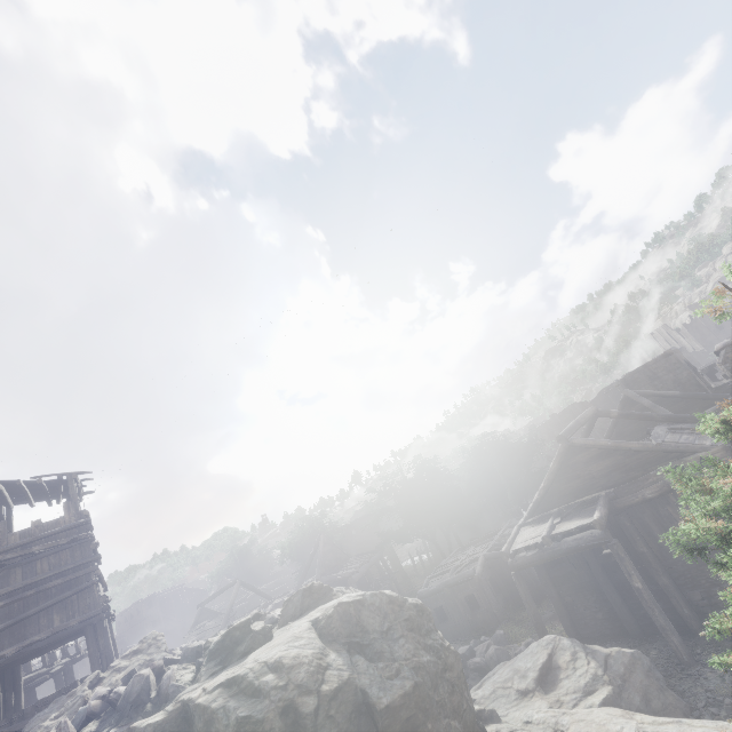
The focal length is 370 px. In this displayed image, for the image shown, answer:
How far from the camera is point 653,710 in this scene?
34.0 feet

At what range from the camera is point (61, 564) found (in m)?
13.8

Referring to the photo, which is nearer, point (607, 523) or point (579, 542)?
point (579, 542)

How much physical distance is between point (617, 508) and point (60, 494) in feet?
79.2

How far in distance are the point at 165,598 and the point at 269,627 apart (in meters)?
70.7

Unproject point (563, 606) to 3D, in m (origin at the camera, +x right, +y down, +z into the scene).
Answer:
(8.89, 10.85, 16.50)

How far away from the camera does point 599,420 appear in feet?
226

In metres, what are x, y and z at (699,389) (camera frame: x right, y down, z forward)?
(27.53, 1.94, 30.22)

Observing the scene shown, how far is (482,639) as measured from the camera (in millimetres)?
18062

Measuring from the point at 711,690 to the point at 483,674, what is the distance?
7.81 meters

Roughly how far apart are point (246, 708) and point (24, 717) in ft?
38.1

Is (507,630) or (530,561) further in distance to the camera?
(507,630)

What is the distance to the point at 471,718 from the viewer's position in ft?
26.8

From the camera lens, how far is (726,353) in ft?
48.8

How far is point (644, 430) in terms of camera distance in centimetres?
2573

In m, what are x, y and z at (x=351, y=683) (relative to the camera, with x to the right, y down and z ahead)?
(-0.26, 5.68, 6.55)

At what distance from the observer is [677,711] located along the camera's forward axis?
10.2 m

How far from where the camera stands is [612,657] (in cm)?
1190

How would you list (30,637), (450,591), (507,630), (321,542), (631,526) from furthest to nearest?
(321,542) → (450,591) → (507,630) → (631,526) → (30,637)

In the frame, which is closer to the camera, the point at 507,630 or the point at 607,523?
the point at 607,523

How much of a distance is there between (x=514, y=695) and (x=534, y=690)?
0.67 meters

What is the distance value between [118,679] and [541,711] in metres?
11.7

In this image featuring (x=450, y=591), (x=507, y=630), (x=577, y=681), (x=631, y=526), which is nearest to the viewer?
(x=577, y=681)
